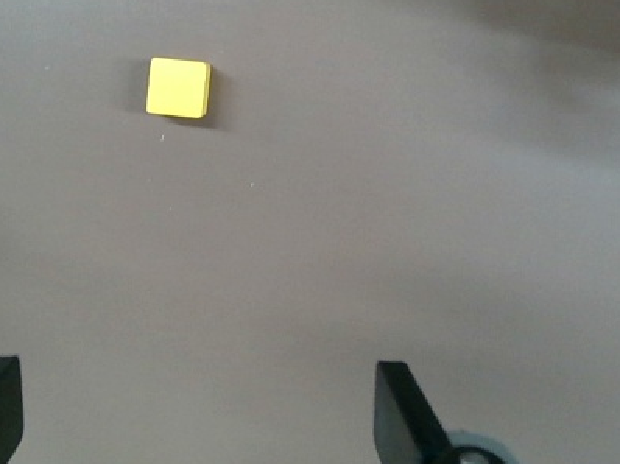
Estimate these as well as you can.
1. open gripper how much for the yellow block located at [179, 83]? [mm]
Approx. 52 mm.
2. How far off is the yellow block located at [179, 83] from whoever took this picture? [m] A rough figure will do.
Approx. 0.53 m.
